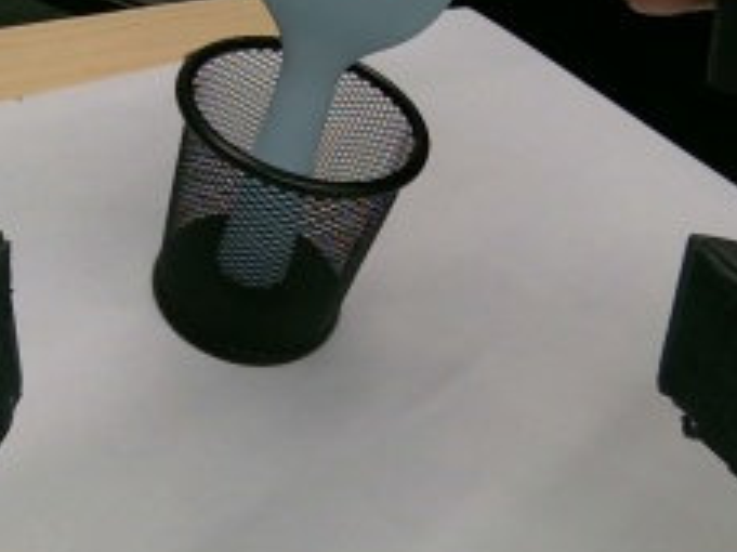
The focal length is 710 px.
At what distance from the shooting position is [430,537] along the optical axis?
0.257 meters

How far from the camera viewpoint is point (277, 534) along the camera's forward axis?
23.9 centimetres

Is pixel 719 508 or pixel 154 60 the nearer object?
pixel 719 508

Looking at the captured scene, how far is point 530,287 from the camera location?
373 mm

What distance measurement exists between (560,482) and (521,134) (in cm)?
25.8

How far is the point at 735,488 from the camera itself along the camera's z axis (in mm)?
322

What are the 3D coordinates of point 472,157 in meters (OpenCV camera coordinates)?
(0.063, -0.073, 0.442)

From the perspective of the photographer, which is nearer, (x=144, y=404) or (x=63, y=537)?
(x=63, y=537)

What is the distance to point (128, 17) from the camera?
0.472 m

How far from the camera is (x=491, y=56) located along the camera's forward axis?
1.799 ft

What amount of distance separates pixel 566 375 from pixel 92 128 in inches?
10.34

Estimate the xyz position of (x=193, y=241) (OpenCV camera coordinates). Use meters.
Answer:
(-0.064, -0.012, 0.253)

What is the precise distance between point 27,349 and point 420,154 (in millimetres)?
162

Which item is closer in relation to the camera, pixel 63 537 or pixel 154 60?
pixel 63 537

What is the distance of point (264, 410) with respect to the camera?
0.887 feet

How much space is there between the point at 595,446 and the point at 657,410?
0.046m

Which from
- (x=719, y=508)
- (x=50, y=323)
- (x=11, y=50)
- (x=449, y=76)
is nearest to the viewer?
(x=50, y=323)

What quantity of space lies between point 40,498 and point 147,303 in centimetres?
9.2

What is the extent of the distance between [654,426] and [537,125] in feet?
0.782

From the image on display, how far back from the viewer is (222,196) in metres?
0.229

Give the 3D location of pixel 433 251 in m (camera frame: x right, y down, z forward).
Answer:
(0.032, -0.013, 0.367)

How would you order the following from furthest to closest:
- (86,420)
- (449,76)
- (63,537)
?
(449,76) > (86,420) > (63,537)

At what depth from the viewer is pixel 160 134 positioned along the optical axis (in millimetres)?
363
